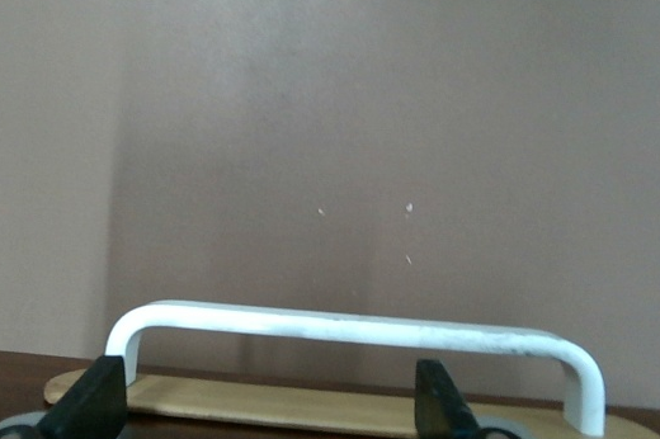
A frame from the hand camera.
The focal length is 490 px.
The approach-axis offset between the TCP and the white handle is 0.4 inches.
From the hand's current position, the white handle is to the right.
Going by the hand-eye camera, the hand must shift toward the white handle down.
